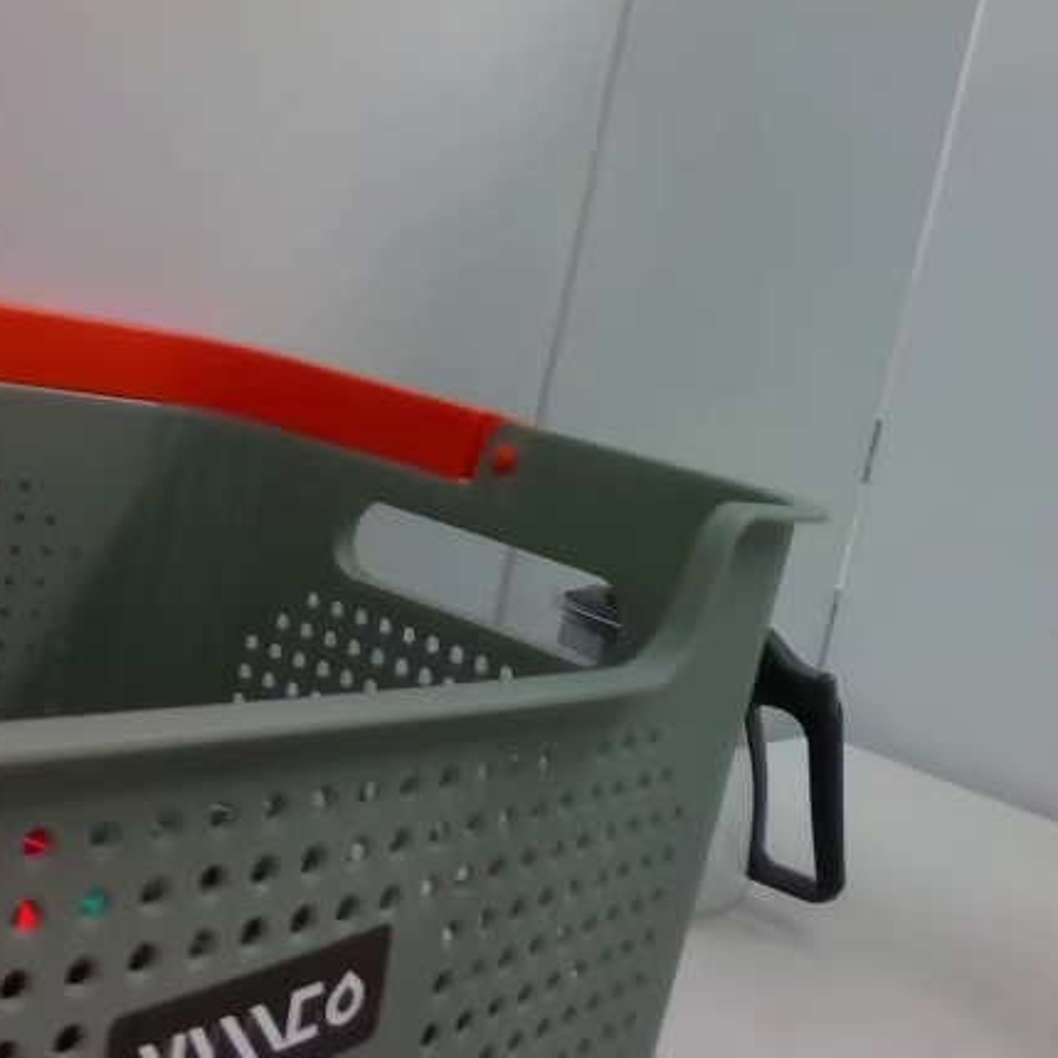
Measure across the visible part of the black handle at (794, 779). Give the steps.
True size ≈ 10.0 cm
Edge pixels: (792, 651), (797, 896)
Size in pixels = √((797 - 792)² + (896 - 651)²) = 245 px
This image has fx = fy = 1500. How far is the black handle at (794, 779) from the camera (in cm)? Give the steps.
Distance = focal length · true size / size in pixels = 1500 · 10.0 / 245 = 61.2 cm
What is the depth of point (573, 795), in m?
0.305
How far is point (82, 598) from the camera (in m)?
0.490
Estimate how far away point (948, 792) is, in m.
0.931
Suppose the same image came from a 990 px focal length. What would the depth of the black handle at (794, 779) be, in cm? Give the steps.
Distance = focal length · true size / size in pixels = 990 · 10.0 / 245 = 40.4 cm
